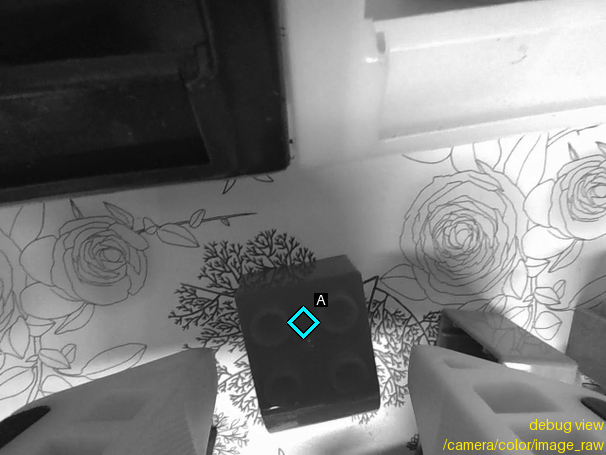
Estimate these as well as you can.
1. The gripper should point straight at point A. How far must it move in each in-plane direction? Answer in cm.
Left by 0.2 cm / up by 1.3 cm.
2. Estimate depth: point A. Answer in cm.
8.8 cm.
